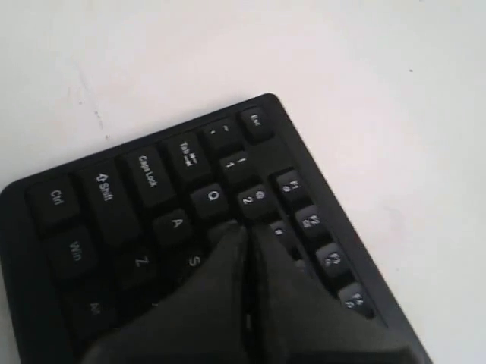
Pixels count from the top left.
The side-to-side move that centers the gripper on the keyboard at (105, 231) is 5.7 centimetres to the left.
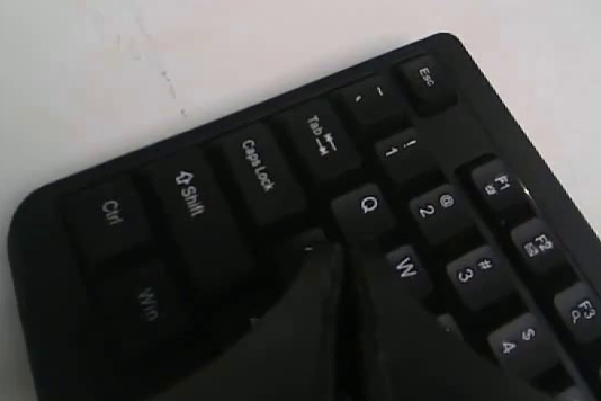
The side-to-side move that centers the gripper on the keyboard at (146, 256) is 4.7 centimetres to the left.
